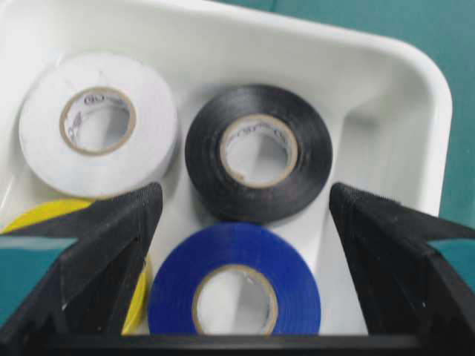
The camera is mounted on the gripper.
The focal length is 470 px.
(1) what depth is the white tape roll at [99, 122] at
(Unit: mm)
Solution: 229 mm.
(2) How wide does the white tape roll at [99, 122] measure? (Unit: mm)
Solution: 74 mm.
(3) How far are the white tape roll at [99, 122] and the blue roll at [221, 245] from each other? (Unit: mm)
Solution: 85 mm.
